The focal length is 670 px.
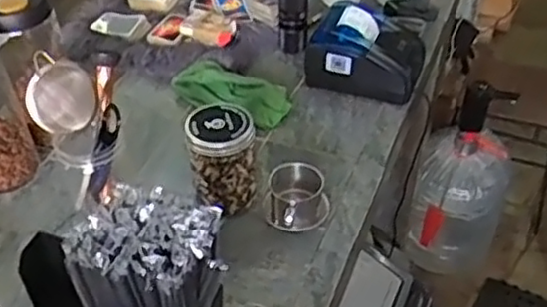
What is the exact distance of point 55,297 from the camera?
0.787m

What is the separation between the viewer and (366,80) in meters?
1.156

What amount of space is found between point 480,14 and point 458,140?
3.537ft

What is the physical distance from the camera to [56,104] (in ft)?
2.920

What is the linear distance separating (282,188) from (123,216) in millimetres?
361

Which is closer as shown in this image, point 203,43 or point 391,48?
point 391,48

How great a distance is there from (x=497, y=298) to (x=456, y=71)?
1.014m

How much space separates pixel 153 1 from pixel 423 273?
1258mm

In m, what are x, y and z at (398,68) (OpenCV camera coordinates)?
(0.208, -0.140, 1.132)

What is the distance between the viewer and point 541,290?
6.780 ft

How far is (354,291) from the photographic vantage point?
118.5cm

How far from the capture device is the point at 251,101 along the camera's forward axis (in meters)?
1.123

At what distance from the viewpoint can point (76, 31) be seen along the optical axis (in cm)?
131.1

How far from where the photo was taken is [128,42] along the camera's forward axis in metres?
1.282

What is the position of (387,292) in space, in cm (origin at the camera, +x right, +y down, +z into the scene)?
(21.1, 25.8, 122.2)

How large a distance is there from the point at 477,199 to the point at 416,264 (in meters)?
0.350

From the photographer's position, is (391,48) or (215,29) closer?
(391,48)

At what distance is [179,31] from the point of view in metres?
1.288

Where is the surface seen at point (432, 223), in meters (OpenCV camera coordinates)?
(0.503, 0.223, 2.114)

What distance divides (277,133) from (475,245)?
1.256m
